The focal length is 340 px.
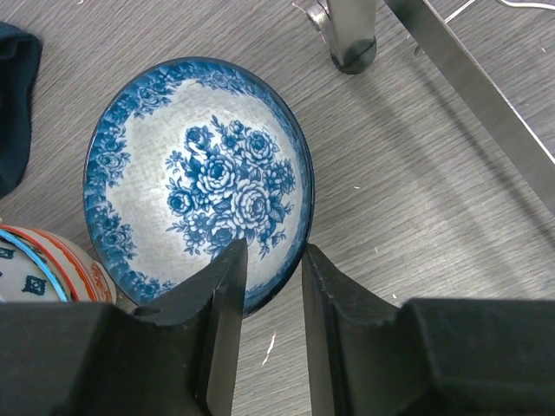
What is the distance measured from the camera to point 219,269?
0.106 metres

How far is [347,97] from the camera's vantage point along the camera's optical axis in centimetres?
18.1

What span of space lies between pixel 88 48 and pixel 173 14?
0.221ft

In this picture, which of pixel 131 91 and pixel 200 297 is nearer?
pixel 200 297

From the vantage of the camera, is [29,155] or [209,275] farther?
[29,155]

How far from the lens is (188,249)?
0.562 ft

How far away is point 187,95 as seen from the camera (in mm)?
155

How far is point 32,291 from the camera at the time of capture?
0.505 ft

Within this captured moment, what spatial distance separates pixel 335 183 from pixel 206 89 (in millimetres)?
83

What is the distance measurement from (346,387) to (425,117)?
0.488 ft

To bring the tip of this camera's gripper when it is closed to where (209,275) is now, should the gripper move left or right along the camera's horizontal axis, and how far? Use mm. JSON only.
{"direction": "left", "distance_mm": 18}

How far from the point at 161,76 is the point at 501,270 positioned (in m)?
0.188

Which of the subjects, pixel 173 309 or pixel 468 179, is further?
pixel 468 179

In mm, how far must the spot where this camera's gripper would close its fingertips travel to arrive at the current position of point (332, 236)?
53

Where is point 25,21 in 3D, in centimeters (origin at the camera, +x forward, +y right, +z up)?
(23.6, -17.7, 13.2)

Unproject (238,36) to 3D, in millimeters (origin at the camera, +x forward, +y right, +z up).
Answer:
(194, -23, 99)

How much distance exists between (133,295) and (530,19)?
0.740ft

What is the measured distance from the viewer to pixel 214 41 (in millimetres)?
199

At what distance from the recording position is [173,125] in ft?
0.533

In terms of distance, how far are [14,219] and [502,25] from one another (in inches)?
13.31

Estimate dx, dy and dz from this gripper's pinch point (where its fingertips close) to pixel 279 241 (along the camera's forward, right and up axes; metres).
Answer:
(0.006, 0.003, 0.002)

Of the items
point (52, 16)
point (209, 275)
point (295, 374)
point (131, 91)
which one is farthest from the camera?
point (52, 16)

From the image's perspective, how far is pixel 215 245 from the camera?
17.0cm

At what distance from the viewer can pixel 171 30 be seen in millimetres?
206

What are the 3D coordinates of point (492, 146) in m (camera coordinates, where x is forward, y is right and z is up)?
(0.165, 0.105, 0.031)

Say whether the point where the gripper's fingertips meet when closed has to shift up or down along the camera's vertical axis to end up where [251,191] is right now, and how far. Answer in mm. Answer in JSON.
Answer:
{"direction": "up", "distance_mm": 25}

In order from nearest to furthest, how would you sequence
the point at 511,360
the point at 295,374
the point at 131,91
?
the point at 511,360
the point at 131,91
the point at 295,374
